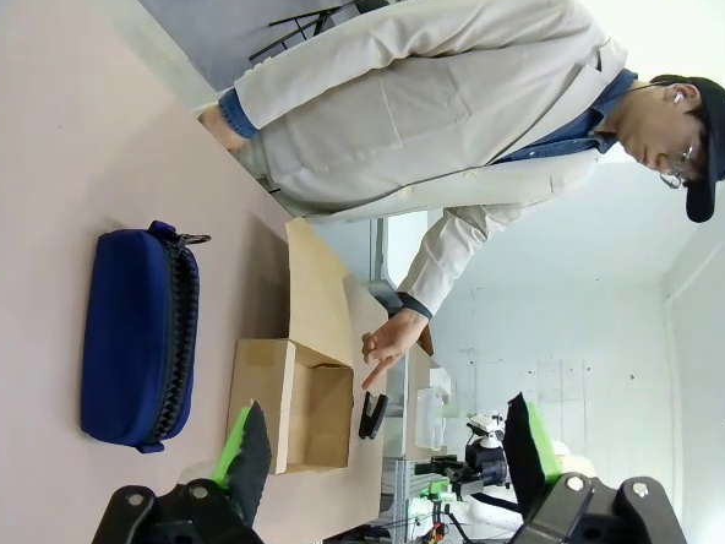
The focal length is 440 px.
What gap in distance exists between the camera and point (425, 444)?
2099mm

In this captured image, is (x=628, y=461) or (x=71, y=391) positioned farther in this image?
(x=628, y=461)

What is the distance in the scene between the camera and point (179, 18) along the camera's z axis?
1.584m

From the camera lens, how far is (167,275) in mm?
374

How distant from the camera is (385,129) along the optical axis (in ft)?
2.252

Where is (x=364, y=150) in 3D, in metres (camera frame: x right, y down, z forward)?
(0.003, -0.201, 0.713)

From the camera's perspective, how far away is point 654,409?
2693 mm

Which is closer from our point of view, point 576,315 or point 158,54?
point 158,54

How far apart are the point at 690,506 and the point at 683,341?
1.223 m

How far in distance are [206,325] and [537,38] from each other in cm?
61.8

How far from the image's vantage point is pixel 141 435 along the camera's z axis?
34.6 cm

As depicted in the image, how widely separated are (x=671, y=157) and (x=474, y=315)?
2.936 meters

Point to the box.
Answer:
(298, 400)

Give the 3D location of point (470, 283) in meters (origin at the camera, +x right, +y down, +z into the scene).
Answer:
(0.857, 0.091, 3.439)

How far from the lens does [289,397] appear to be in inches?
22.60

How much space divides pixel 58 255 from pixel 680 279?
339.6 cm

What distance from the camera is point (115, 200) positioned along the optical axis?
1.392 ft

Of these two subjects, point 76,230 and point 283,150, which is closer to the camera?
point 76,230
